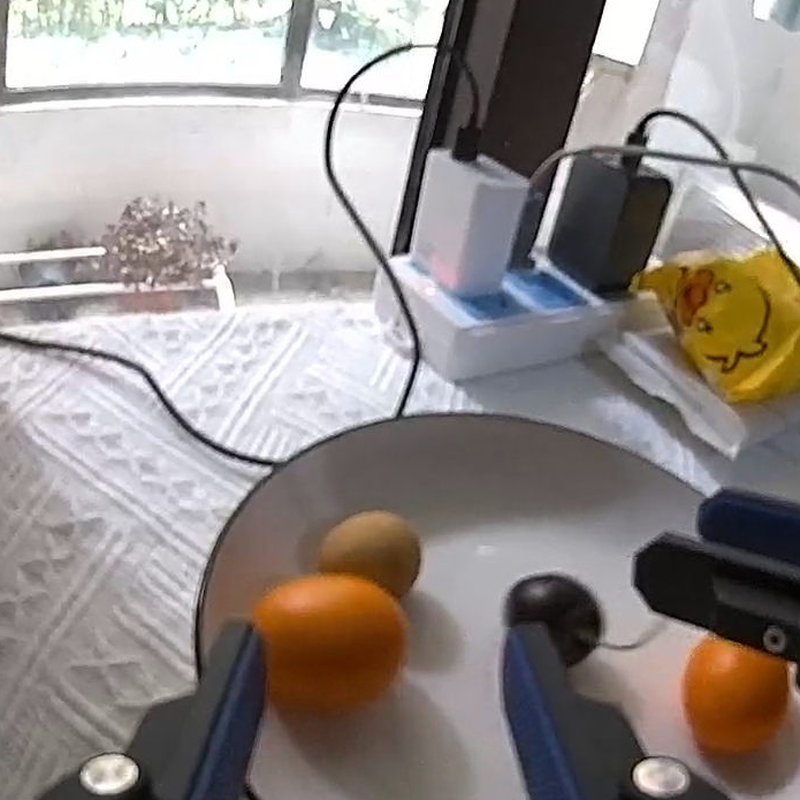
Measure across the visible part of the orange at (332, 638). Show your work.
Physical span ≈ 3.1 cm
Opposite edges: (319, 574), (347, 711)
Apparent span = sqrt((347 - 319)^2 + (711 - 574)^2) = 140 px
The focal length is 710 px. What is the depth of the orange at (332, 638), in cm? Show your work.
Distance = focal length * physical span / apparent span = 710 * 3.1 / 140 = 15.7 cm
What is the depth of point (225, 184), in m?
1.62
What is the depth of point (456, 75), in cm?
37.2
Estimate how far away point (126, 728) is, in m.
0.16
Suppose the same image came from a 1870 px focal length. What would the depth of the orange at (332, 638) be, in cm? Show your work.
Distance = focal length * physical span / apparent span = 1870 * 3.1 / 140 = 41.4 cm
